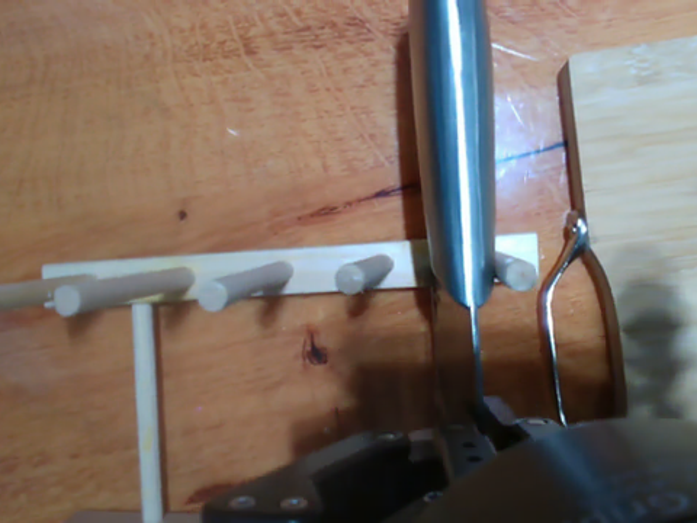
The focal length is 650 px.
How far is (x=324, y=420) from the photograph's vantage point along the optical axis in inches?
11.57

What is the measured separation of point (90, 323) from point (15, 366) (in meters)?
0.04

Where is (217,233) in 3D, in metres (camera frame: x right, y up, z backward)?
(-0.059, 0.013, -0.297)

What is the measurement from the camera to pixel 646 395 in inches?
10.30

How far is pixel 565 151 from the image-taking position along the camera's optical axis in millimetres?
278

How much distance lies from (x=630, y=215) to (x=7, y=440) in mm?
295

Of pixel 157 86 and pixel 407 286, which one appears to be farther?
pixel 157 86

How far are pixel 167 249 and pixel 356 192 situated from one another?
3.54 inches

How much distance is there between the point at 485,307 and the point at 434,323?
2.4 cm

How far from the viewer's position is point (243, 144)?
295 mm

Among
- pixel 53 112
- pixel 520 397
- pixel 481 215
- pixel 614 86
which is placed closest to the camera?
pixel 481 215

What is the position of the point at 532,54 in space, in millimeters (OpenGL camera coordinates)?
(78, 88, -279)

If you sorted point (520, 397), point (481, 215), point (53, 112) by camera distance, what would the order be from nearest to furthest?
point (481, 215) < point (520, 397) < point (53, 112)

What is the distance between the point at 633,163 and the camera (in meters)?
0.26

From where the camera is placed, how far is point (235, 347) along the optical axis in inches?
11.72

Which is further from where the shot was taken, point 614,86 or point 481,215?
point 614,86

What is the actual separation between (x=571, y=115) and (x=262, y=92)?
0.13m

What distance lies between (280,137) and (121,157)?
0.07 m

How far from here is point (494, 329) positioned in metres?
0.28

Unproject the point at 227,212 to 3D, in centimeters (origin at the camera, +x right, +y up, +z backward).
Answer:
(-5.5, 2.2, -29.6)

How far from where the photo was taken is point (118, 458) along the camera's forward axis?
30.5 centimetres

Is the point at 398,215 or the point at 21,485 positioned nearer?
the point at 398,215

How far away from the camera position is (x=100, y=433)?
0.31 metres
